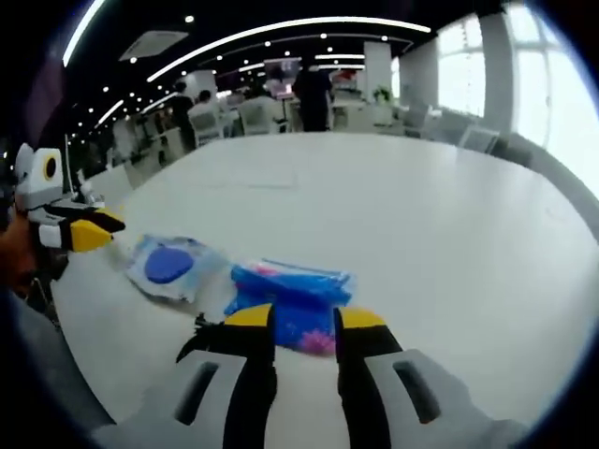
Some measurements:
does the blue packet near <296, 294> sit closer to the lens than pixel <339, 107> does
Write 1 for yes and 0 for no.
1
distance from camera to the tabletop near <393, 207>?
About 0.359 metres
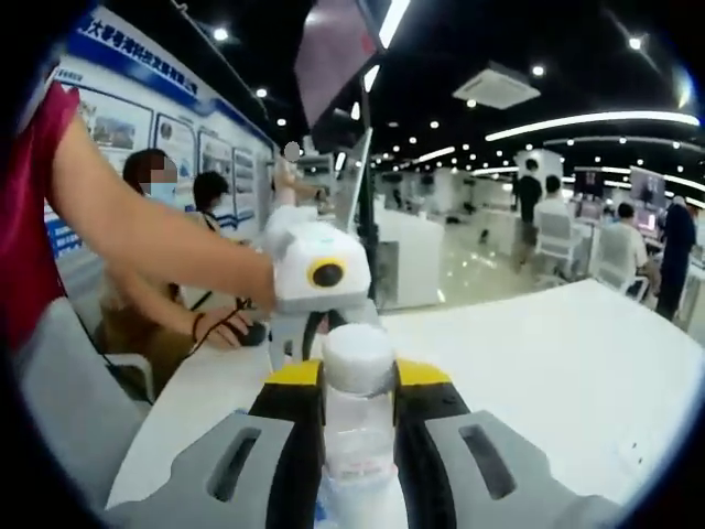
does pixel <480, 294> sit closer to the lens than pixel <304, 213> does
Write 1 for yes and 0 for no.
0
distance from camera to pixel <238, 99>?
About 2.548 metres
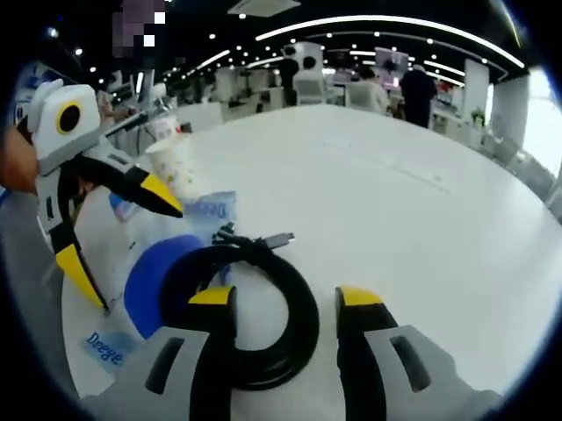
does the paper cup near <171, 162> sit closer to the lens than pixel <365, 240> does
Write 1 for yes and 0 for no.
0
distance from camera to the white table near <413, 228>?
About 0.170 metres
